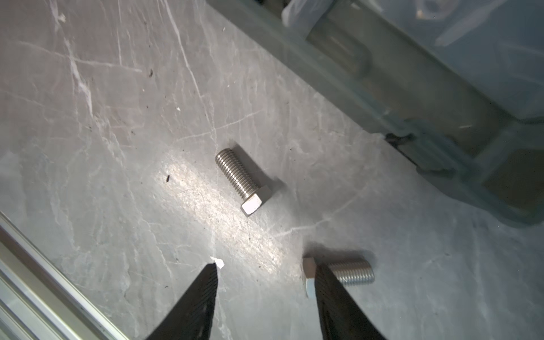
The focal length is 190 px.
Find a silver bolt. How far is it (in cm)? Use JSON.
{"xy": [254, 195], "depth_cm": 13.3}
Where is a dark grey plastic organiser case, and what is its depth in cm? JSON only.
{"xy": [473, 145], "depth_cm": 12.9}
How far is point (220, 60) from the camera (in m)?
0.153
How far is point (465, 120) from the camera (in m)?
0.128
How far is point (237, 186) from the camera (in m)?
0.141
